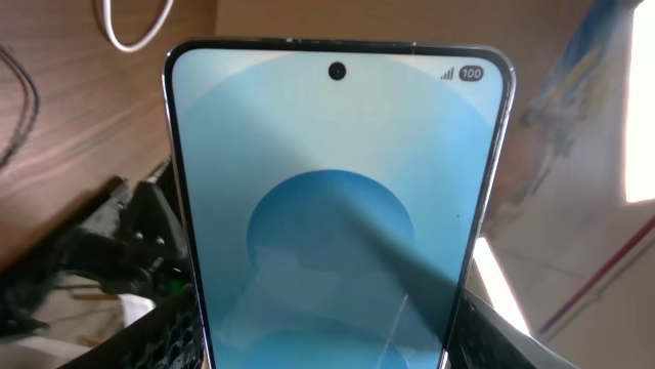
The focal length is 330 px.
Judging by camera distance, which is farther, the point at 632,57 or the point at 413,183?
the point at 632,57

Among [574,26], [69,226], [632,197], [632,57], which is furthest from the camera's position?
[632,197]

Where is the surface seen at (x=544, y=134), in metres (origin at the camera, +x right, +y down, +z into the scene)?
(1.201, -0.281, 1.822)

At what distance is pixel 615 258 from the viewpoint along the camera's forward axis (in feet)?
6.12

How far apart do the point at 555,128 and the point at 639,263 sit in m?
0.88

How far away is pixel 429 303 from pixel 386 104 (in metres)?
0.05

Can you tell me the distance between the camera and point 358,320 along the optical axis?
9.0 centimetres

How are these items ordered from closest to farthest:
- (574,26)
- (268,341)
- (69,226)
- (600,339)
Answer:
(268,341), (69,226), (574,26), (600,339)

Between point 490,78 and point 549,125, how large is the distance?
213.6cm

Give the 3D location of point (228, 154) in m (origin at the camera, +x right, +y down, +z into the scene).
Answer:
(-0.022, -0.007, 0.074)

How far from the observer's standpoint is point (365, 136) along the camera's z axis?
7.1 cm

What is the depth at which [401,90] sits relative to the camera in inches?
2.67

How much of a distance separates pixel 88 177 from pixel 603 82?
2.24 metres

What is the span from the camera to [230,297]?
3.46 inches

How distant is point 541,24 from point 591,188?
162.0cm

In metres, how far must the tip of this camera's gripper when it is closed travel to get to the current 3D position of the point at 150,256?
0.43

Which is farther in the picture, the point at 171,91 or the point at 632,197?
the point at 632,197

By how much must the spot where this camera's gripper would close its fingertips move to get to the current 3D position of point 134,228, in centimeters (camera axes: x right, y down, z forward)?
(-18.2, 0.6, 21.6)

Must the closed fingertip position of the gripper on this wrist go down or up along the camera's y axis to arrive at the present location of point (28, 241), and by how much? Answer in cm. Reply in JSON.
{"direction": "down", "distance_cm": 3.7}

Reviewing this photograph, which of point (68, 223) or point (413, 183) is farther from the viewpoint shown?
point (68, 223)

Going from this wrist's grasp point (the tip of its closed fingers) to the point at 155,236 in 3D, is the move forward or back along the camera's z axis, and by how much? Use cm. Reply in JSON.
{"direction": "forward", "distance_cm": 21.9}

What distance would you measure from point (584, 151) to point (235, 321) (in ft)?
7.43

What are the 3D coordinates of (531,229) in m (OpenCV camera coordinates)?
(1.274, 0.272, 2.060)

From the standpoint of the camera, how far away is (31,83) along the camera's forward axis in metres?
0.36

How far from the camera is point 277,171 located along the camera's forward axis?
0.07 metres

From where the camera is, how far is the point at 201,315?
0.294 feet

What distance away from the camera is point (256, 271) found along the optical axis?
0.279 ft
